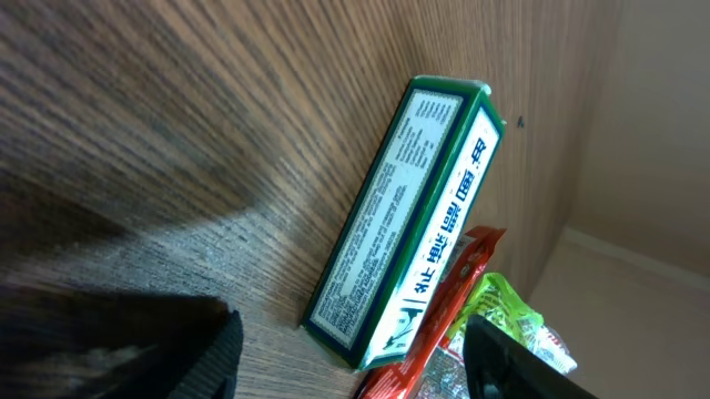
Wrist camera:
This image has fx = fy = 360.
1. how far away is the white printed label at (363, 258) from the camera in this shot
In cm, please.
The z-distance from the camera to the white printed label at (363, 258) is 11.6 cm.
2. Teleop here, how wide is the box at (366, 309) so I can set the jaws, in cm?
The true width of the box at (366, 309) is 3.7 cm.
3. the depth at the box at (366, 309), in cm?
Looking through the camera, the box at (366, 309) is about 11.2 cm away.
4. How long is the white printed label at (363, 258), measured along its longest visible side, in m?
In the real world, the longest dimension of the white printed label at (363, 258) is about 0.085 m.
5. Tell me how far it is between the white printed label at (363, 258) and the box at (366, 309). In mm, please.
The white printed label at (363, 258) and the box at (366, 309) are 16 mm apart.
